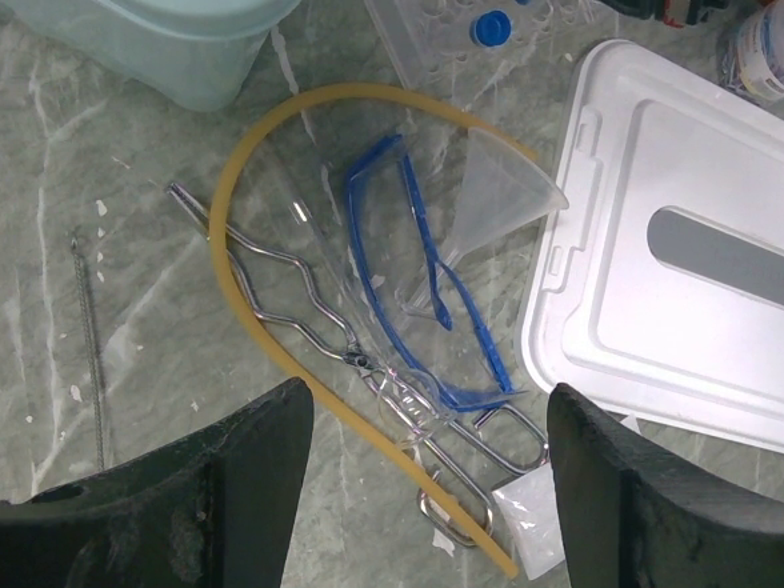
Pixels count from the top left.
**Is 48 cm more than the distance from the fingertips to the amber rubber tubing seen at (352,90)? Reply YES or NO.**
YES.

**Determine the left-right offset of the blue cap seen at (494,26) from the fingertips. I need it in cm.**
2.1 cm to the right.

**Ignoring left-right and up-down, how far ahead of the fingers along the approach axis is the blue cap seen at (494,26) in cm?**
15.6 cm.

